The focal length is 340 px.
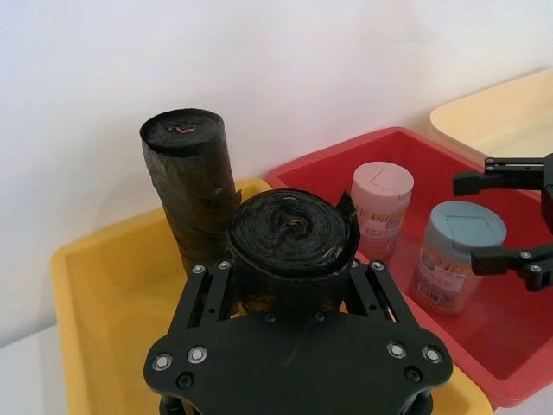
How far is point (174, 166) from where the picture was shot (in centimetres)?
18.3

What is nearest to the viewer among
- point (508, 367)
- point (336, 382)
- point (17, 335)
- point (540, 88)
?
point (336, 382)

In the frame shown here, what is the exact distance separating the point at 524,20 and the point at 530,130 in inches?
6.69

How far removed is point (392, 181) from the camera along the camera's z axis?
28.4 cm

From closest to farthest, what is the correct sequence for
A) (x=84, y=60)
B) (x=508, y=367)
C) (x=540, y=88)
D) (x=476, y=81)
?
(x=84, y=60), (x=508, y=367), (x=476, y=81), (x=540, y=88)

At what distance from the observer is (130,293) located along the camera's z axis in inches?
12.05

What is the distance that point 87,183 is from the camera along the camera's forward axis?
0.829 ft

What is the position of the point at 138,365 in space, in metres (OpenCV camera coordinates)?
(-0.105, 0.117, 0.257)

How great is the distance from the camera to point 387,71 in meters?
0.344

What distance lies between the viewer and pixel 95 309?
0.276m

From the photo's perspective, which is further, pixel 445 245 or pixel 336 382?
pixel 445 245

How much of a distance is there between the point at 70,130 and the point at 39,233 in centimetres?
8.4

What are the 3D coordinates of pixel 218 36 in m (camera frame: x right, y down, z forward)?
(-0.042, -0.126, 0.244)

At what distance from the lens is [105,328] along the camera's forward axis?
0.279 m

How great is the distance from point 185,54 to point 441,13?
0.267 metres

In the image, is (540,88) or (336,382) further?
(540,88)

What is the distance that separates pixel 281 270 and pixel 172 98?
0.185 meters

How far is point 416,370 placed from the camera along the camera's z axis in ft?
0.313

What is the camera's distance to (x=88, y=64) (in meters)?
0.214

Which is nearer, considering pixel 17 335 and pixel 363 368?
pixel 363 368

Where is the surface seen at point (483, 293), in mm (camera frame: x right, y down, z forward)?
(180, 71, 294)

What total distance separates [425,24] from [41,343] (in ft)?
1.502

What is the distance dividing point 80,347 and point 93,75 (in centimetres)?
16.8
